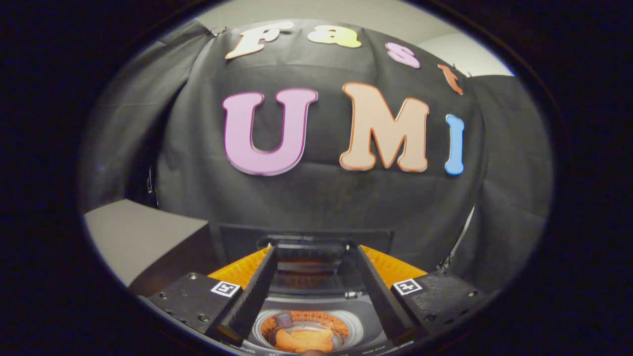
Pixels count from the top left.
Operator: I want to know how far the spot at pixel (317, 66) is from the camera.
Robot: Somewhere near 16.6 inches.
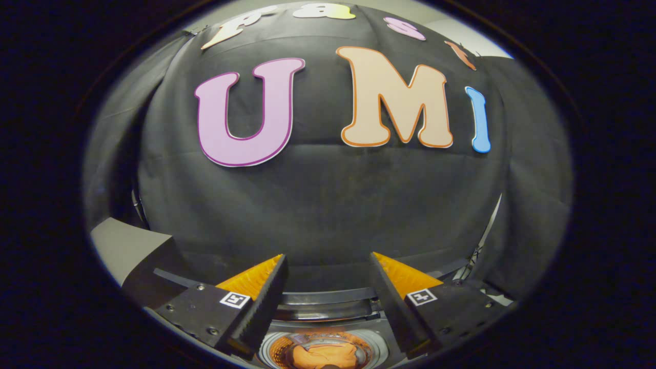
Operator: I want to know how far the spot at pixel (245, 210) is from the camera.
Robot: Somewhere near 12.6 inches.
